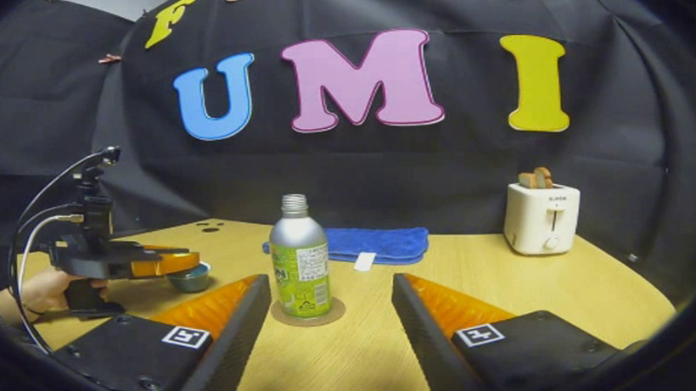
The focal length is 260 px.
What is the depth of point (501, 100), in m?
0.429
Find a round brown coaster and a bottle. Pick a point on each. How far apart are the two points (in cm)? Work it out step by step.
Round brown coaster: at (338, 310), depth ≈ 31.5 cm
Bottle: at (296, 239), depth ≈ 27.0 cm
Difference in the image plane ≈ 13.2 cm
Depth difference = 31.5 − 27.0 = 4.5 cm
Straight-line distance = √(difference in the image plane² + depth difference²) = √(13.2² + 4.5²) = 13.9 cm
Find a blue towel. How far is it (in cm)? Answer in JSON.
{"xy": [398, 243], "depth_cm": 52.6}
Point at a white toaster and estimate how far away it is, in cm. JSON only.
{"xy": [541, 208], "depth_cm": 33.9}
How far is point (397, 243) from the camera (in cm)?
52.6
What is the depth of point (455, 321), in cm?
8.3
